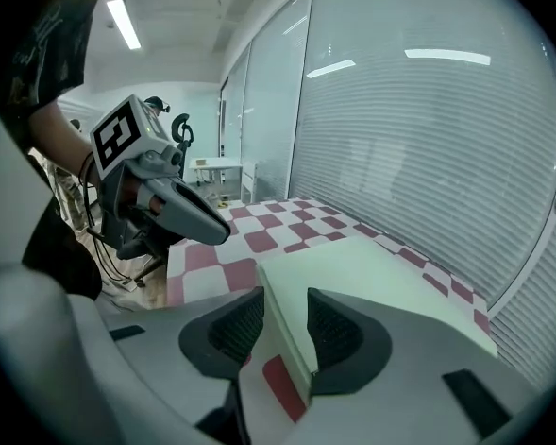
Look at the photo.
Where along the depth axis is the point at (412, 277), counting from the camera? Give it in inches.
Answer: I'd say 6.8 in.
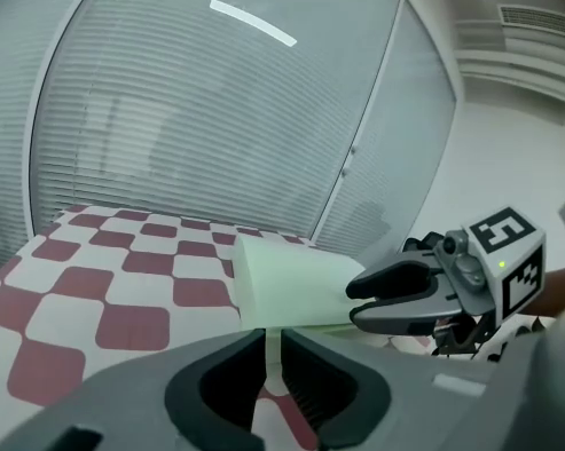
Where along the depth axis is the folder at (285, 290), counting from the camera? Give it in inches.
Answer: I'd say 8.8 in.
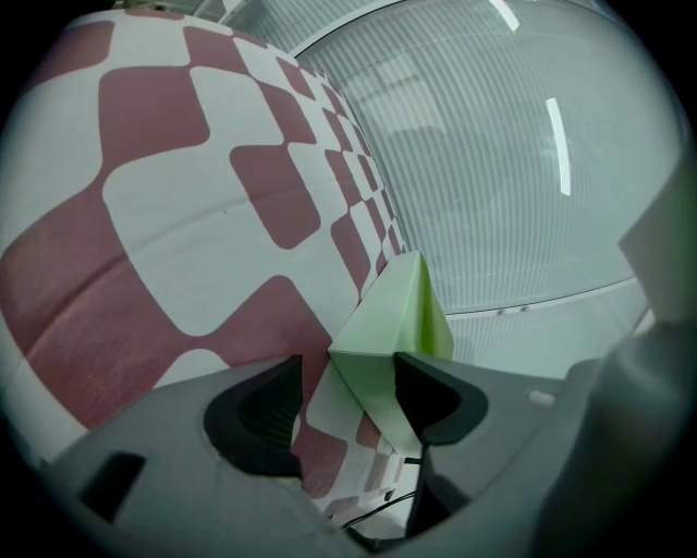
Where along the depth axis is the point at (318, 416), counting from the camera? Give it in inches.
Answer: I'd say 4.2 in.
